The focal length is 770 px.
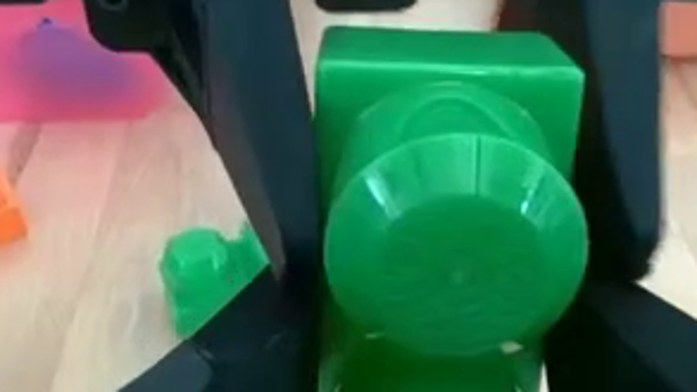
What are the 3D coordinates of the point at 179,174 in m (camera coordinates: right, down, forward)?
(-0.085, -0.011, 0.389)

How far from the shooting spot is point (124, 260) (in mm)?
349

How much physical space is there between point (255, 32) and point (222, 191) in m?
0.30

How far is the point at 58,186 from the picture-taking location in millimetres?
382

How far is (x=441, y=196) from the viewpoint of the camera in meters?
0.07

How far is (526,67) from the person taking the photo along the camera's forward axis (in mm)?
88

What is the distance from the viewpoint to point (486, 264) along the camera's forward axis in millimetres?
75

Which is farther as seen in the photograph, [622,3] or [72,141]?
[72,141]

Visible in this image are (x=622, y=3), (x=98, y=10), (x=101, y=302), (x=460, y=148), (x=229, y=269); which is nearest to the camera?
(x=460, y=148)

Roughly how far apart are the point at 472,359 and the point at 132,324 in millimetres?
261

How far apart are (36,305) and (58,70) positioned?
128mm

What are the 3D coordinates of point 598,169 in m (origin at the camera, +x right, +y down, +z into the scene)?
(0.030, -0.003, 0.093)

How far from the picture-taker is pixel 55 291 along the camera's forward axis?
336mm

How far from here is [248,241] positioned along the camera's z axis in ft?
1.03

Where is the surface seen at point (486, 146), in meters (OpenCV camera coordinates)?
(0.013, -0.005, 0.074)

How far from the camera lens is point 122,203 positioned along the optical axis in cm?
37.4

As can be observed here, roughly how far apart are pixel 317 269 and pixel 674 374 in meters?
0.04

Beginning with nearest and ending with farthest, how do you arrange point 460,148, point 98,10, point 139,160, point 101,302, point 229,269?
point 460,148, point 98,10, point 229,269, point 101,302, point 139,160

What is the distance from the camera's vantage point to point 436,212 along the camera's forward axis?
2.88 inches

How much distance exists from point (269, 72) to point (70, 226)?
301mm

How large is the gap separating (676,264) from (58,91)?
31.8cm

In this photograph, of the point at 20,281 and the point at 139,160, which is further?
the point at 139,160
